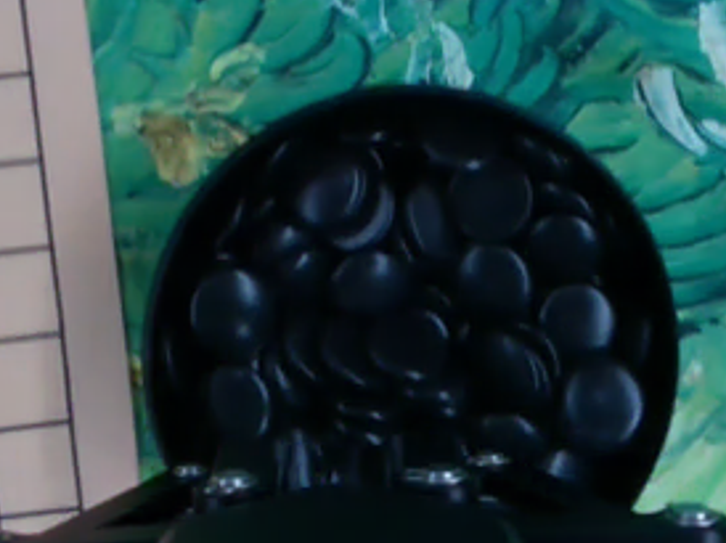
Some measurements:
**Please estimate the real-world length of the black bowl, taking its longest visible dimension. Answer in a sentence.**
It's 12.5 cm long.

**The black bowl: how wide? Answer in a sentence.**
That'd be about 8.8 cm.

